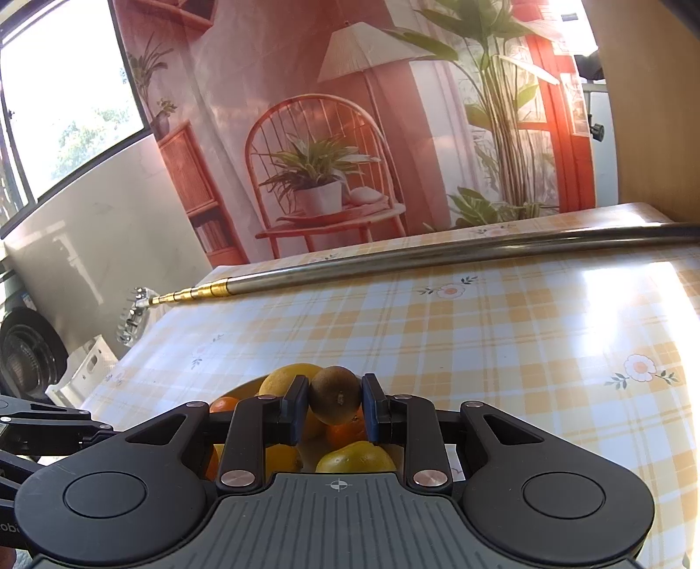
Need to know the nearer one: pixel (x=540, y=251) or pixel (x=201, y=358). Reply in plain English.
Pixel (x=540, y=251) is nearer the lens.
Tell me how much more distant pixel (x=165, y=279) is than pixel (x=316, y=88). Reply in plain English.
Pixel (x=165, y=279) is 647 millimeters farther back.
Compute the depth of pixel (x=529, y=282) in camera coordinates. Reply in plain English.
307 millimeters from the camera.
